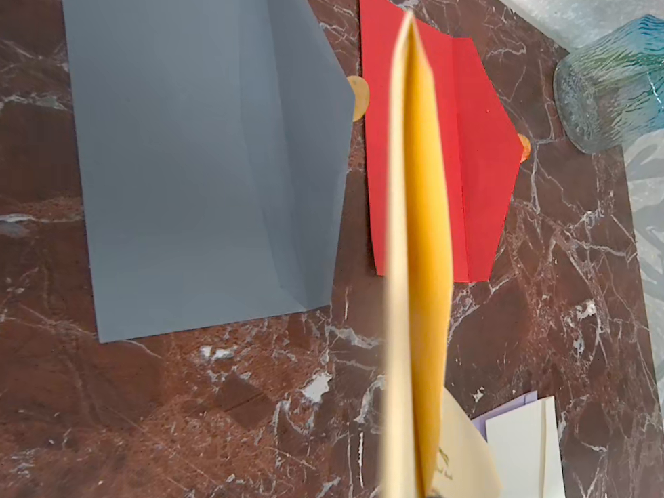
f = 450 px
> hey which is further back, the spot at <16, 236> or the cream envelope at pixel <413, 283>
The spot at <16, 236>.
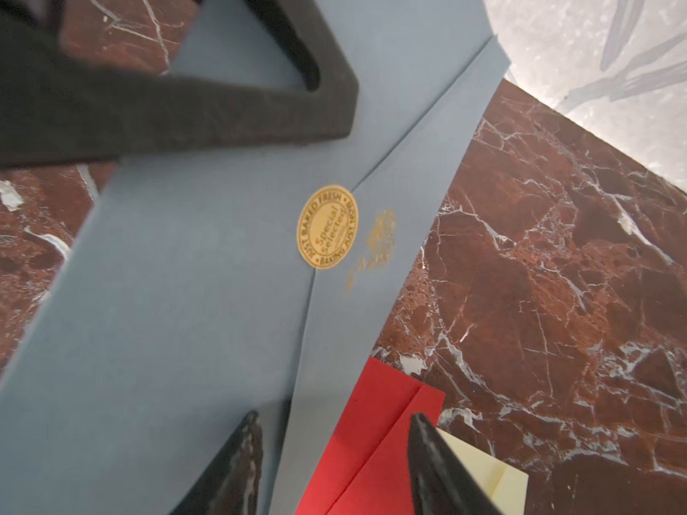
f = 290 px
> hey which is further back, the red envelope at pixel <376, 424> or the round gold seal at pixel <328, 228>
The red envelope.
